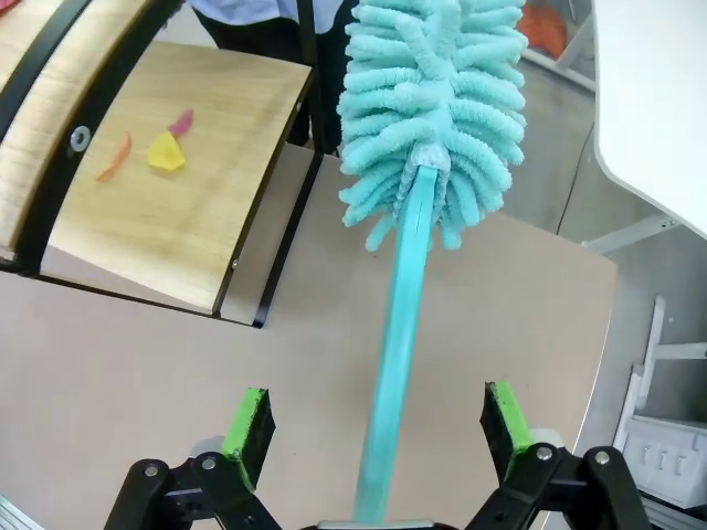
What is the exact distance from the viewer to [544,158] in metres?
1.422

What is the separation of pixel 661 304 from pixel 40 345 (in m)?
1.921

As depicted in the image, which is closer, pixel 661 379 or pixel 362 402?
pixel 362 402

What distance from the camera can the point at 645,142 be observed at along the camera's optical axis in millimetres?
478

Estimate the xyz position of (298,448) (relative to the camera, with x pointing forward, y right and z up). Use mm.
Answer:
(390, -56, -183)

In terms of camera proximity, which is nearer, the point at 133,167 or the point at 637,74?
the point at 133,167

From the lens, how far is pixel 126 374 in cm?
39.3

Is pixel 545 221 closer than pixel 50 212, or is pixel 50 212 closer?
pixel 50 212

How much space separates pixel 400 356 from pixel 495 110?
10.3 centimetres

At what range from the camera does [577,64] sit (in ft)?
4.919

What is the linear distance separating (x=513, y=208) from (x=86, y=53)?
4.835 ft

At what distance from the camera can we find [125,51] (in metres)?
0.089

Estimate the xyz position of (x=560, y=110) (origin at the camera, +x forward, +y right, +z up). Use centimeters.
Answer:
(146.8, 90.4, 71.2)

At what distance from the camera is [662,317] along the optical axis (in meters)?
1.299

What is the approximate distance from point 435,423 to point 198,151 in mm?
346

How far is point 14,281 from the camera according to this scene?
0.401 meters

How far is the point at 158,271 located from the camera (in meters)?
0.252
